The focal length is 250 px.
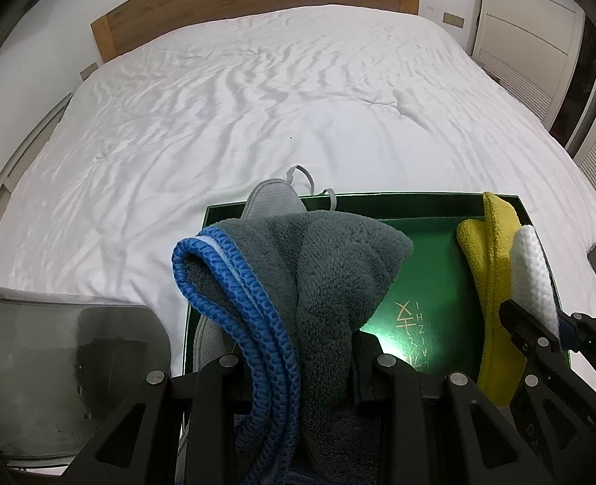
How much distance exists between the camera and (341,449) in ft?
0.209

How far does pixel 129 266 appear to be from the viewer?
189 millimetres

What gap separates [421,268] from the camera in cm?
16.8

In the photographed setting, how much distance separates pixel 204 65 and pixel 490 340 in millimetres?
725

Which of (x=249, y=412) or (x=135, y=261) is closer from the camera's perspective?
(x=249, y=412)

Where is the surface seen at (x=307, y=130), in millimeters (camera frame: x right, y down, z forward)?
(10, -128, 264)

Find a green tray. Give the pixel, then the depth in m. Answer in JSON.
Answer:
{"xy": [435, 262], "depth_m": 0.169}

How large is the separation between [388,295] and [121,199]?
0.296m

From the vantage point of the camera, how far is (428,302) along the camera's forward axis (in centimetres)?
15.4

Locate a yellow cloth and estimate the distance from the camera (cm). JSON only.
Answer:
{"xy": [492, 270], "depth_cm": 12.2}

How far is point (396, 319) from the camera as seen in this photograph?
151mm

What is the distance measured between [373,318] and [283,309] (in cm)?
9.4

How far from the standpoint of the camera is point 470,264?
15.5 cm

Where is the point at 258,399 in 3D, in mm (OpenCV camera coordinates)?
(-13, 50, 67)

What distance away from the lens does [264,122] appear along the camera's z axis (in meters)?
0.282

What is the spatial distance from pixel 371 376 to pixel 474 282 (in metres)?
0.144

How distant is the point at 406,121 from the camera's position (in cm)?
26.9

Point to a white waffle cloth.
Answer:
(532, 270)

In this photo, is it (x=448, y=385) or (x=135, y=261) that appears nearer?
(x=448, y=385)

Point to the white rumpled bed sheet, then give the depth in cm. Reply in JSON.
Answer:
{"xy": [244, 114], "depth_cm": 30.1}
